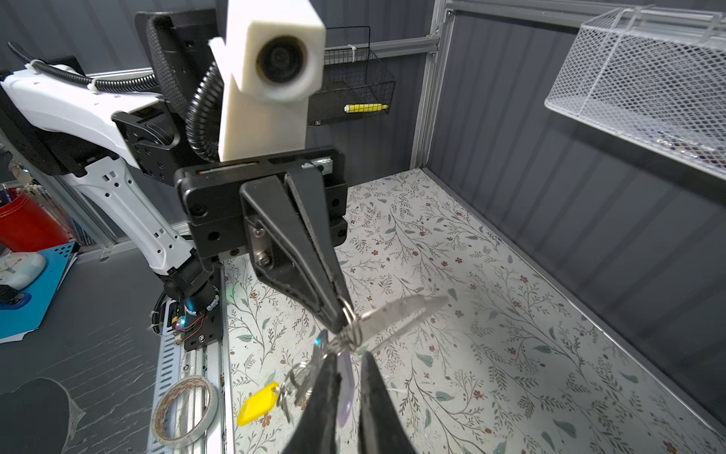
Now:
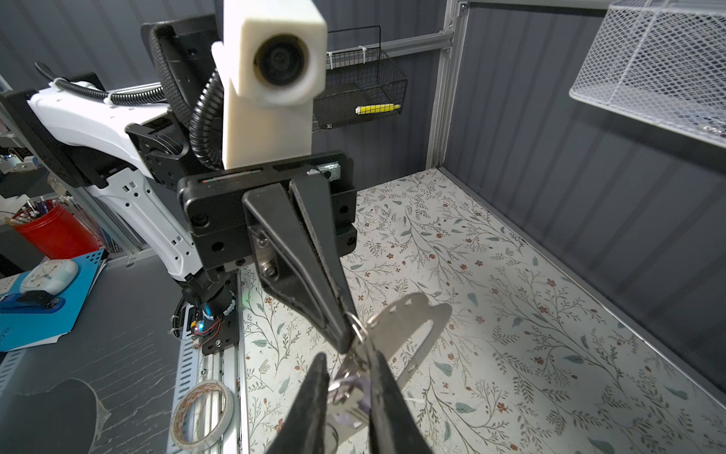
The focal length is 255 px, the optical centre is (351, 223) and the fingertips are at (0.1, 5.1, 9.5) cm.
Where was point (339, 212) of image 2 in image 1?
[331, 205]
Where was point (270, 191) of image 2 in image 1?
[266, 183]
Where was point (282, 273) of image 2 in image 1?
[277, 262]
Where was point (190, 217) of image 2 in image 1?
[189, 206]
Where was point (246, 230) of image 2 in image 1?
[242, 221]
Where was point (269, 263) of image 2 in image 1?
[264, 253]
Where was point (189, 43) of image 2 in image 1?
[187, 35]
